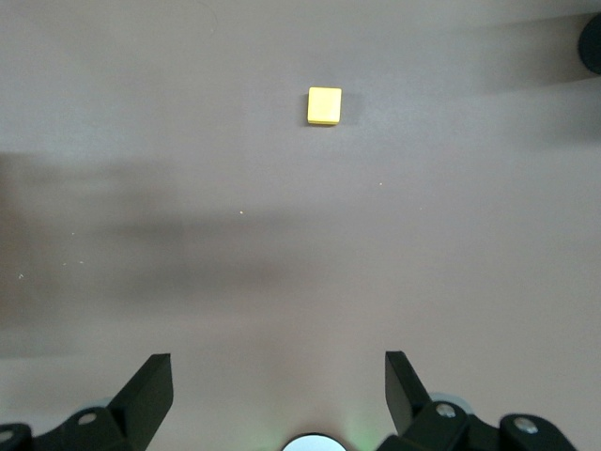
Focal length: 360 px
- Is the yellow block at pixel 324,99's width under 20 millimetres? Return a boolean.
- false
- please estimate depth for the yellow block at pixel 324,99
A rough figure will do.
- 22 inches or so.
